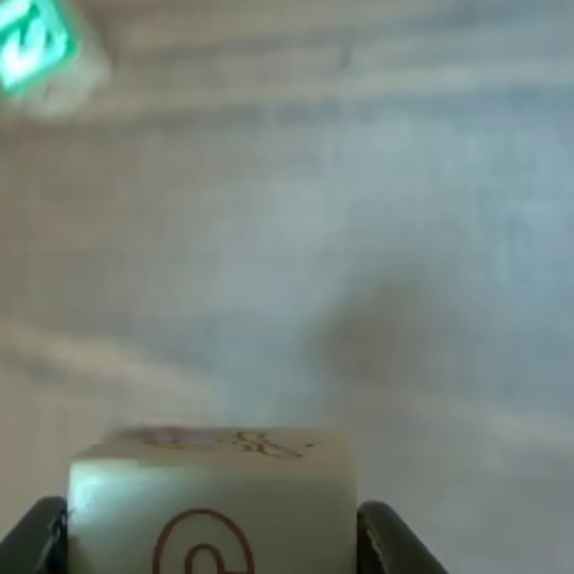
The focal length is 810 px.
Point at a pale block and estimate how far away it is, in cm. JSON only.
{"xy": [208, 507], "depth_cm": 8.3}
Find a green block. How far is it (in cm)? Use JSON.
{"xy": [26, 28], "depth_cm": 25.0}
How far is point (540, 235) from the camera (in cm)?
24.2
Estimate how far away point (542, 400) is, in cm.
24.0
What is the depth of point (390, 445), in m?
0.249
